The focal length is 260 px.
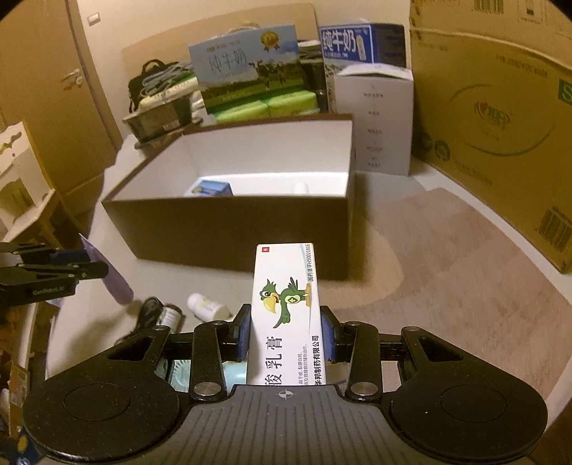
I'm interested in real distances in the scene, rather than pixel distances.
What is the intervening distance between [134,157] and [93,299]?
0.620 metres

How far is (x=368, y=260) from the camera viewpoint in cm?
32.8

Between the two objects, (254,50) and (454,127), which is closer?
(454,127)

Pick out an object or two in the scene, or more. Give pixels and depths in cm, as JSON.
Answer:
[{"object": "white parrot-printed ointment carton", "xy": [288, 315], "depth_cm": 13.0}]

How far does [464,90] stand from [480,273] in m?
0.285

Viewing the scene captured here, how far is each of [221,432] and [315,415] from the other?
0.80 inches

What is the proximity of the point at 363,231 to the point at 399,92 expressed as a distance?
0.775 feet

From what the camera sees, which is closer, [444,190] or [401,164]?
[444,190]

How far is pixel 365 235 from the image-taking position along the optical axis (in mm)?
359

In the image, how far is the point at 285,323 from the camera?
0.415ft

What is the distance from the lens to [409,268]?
30.8 cm

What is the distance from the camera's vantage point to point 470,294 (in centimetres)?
26.1

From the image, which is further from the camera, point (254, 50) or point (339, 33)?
point (254, 50)

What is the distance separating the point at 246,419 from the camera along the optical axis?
0.048 meters

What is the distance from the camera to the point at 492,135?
289mm

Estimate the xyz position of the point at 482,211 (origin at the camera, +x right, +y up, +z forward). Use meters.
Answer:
(0.329, 0.060, 0.353)

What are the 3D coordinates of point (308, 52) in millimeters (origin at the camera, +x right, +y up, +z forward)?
(133, 1098, 1206)

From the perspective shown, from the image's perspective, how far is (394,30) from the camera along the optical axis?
0.377 meters
